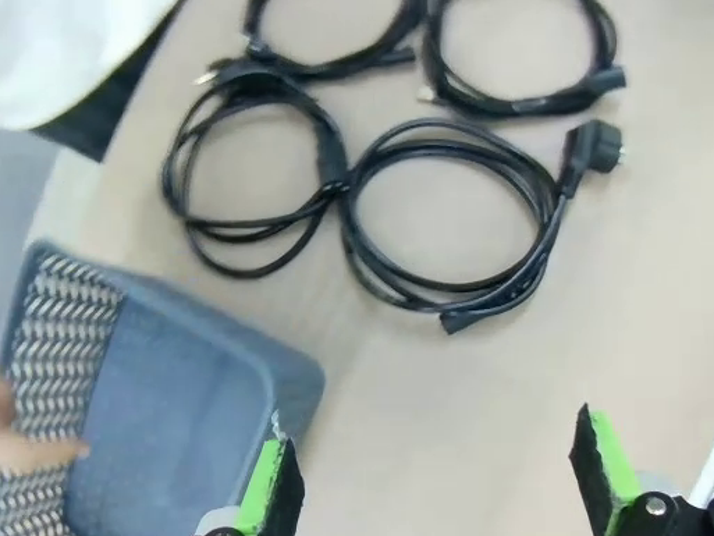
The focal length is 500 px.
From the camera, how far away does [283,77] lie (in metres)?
0.398

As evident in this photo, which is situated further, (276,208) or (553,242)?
(276,208)

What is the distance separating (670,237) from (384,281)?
22.0cm

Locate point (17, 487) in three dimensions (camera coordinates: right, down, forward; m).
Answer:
(-0.306, 0.197, 0.353)

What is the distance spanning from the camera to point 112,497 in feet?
1.331

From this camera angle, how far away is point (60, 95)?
45.2 cm

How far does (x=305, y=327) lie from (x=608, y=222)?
0.802ft

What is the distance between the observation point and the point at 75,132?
1.762 ft

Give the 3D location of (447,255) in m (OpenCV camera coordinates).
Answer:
(0.067, -0.010, 0.368)

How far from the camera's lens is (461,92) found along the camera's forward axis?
0.369 meters

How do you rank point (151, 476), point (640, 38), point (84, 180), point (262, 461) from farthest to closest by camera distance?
point (84, 180) > point (151, 476) > point (640, 38) > point (262, 461)

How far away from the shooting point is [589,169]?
35.1 centimetres

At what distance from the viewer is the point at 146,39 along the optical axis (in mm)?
476

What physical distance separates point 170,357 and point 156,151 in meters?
0.194

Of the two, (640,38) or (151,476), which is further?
(151,476)

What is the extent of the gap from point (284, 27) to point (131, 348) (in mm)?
326

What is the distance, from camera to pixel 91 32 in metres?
0.423

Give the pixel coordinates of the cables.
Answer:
[345,190]
